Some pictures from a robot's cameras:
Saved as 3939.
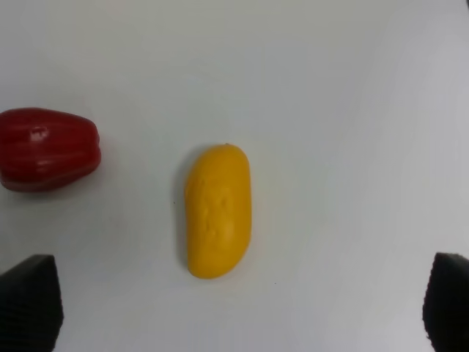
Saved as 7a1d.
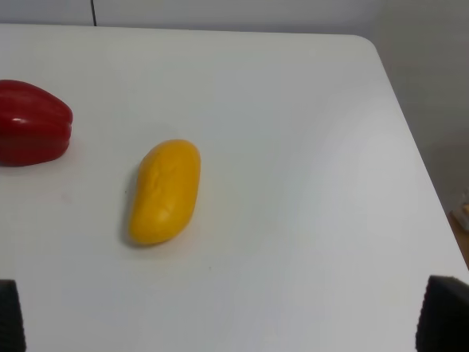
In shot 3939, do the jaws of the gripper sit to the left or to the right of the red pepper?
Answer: right
